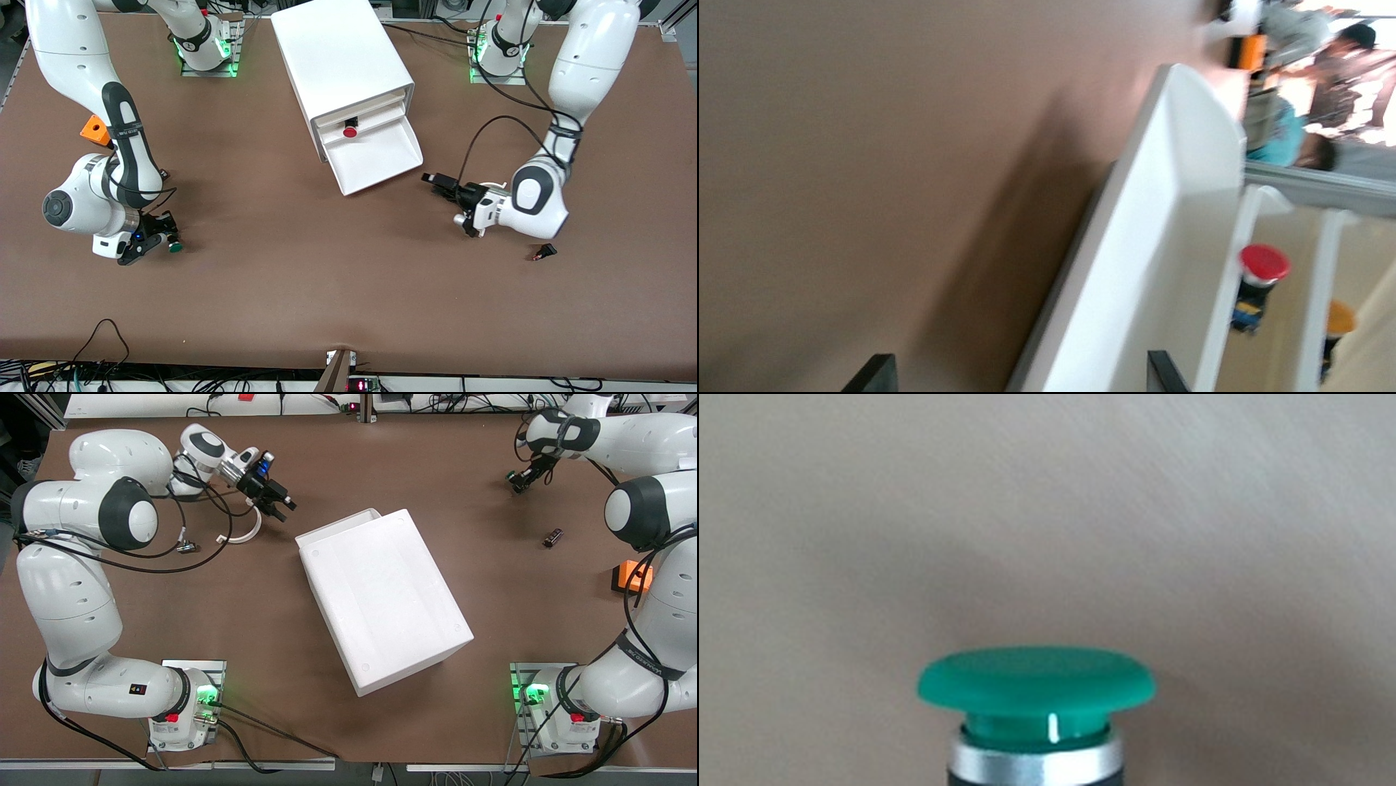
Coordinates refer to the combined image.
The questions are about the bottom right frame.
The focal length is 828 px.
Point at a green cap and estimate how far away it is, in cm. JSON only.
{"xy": [1034, 680], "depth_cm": 13.0}
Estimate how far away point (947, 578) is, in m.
0.175
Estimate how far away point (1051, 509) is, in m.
0.170
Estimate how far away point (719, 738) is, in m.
0.189
